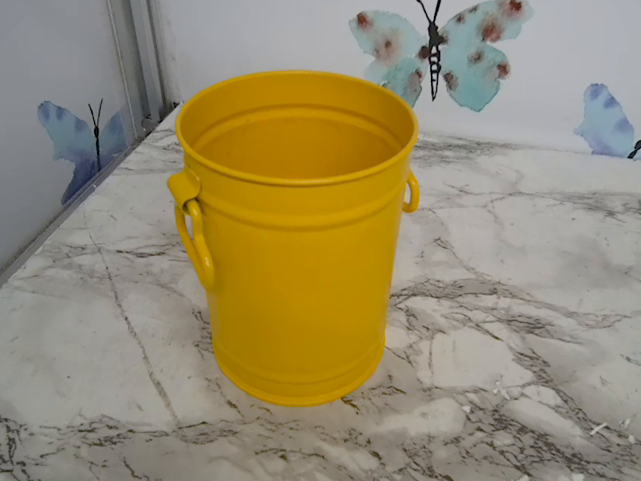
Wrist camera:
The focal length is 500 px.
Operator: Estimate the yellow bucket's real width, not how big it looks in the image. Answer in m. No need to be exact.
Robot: Roughly 0.09 metres.
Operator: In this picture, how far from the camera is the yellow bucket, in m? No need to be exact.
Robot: 0.18 metres, roughly.
